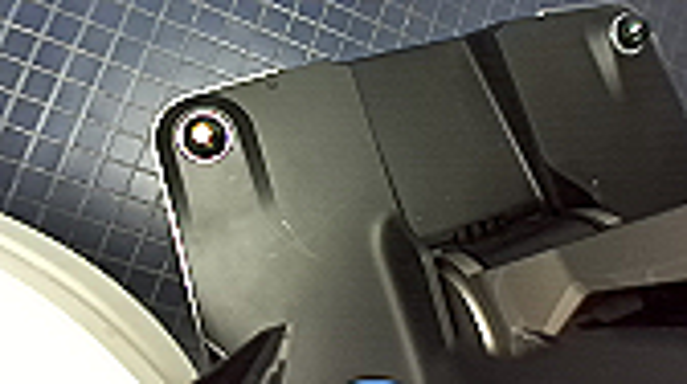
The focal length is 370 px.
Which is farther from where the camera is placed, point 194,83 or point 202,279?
point 194,83

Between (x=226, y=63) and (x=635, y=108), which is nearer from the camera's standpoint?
(x=635, y=108)

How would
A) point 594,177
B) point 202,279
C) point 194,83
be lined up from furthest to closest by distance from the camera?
point 194,83 > point 594,177 > point 202,279

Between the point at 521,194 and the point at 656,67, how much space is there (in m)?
0.268

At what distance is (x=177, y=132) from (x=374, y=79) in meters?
0.250

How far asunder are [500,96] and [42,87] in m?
0.691

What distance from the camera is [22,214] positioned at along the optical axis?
0.597 metres

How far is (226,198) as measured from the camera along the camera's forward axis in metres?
0.381

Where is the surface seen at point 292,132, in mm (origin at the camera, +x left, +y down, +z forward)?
(51, -77, 402)

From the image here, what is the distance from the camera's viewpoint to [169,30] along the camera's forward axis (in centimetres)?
61.8

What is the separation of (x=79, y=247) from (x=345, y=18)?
2.024ft

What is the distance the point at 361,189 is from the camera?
0.405m

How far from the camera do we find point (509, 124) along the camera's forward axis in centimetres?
48.1

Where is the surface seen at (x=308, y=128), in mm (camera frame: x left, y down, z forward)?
(33, -82, 406)

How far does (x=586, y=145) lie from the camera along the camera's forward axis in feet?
1.526

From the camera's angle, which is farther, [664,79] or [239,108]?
[664,79]

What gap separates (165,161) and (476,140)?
372mm

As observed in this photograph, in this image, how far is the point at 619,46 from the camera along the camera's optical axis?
489 mm

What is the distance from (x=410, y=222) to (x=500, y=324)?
164 millimetres

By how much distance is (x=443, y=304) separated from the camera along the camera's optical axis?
356 mm

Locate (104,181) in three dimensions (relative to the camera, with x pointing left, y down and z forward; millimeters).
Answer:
(406, -36, 632)

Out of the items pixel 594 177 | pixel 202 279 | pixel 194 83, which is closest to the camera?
pixel 202 279

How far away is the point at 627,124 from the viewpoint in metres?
0.482
